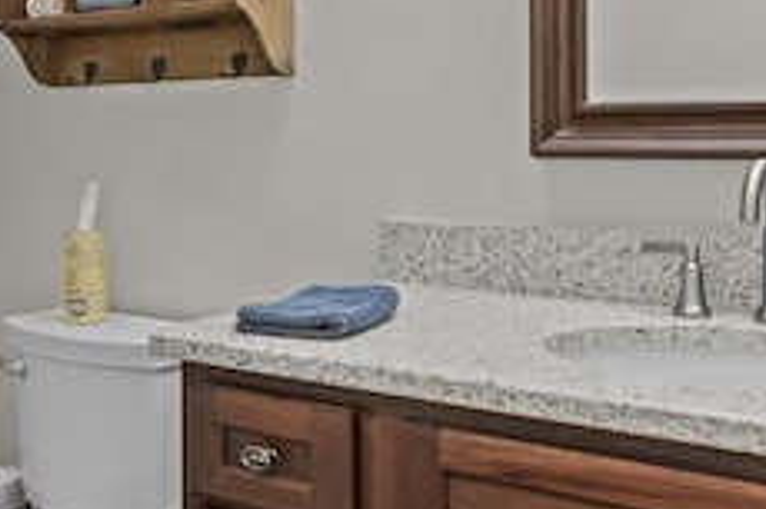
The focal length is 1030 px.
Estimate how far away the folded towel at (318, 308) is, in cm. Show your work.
Endpoints: (236, 315), (398, 309)
Physical size ~ 20.4 cm
Size in the image = sqrt((398 - 236)**2 + (315 - 309)**2) = 162 px
Depth = focal length * physical size / size in the image = 1030 * 20.4 / 162 = 129.7 cm
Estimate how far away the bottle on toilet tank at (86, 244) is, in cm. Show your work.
Endpoints: (86, 183), (86, 323)
Physical size ~ 27.3 cm
Size in the image = 323 - 183 = 140 px
Depth = focal length * physical size / size in the image = 1030 * 27.3 / 140 = 200.8 cm
